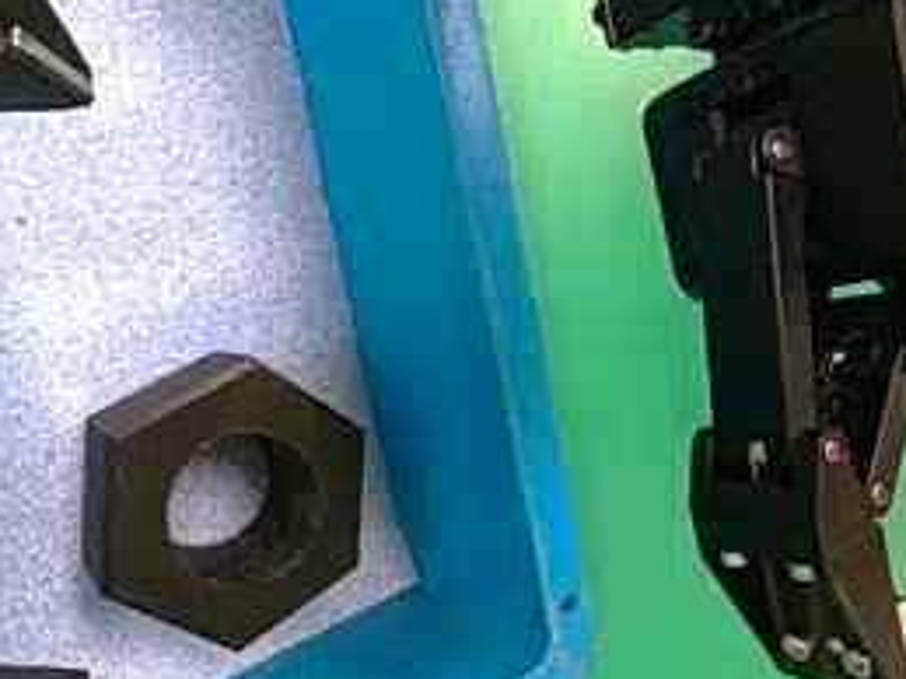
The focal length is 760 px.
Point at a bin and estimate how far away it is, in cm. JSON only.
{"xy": [508, 397], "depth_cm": 25.1}
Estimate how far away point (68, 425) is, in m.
0.26
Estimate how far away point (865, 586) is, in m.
0.12
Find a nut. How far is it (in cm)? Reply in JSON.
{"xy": [131, 502], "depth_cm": 22.8}
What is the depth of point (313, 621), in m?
0.31
